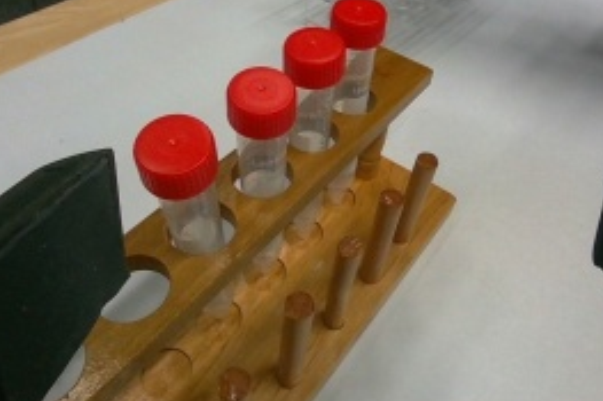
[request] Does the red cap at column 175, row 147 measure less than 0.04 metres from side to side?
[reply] Yep.
